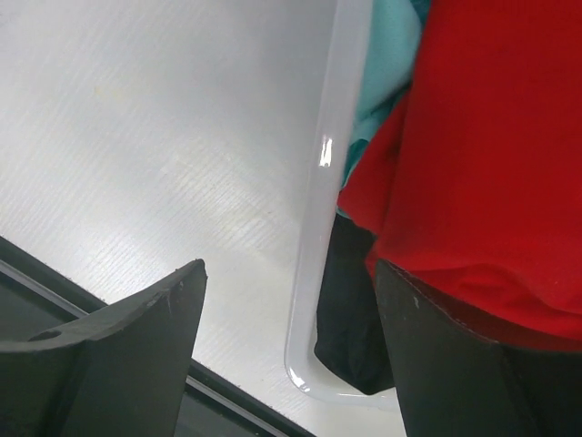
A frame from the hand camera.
Calculate the distance from the big bright red t-shirt at [491, 137] to the teal t-shirt at [386, 63]. [cm] -> 5.1
the teal t-shirt at [386, 63] or the dark t-shirt at [350, 309] nearer to camera -> teal t-shirt
Taking depth into account, what's the distance between pixel [69, 333] and the dark t-shirt at [350, 309], in cm? -> 13.6
Say the depth of pixel [309, 314]. [cm] -> 17.8
how far away is the big bright red t-shirt at [491, 137] from the camera in this shot
[cm] -> 14.1
In terms of distance to the camera, which is greater: pixel [529, 96] or pixel [57, 162]? -> pixel [57, 162]
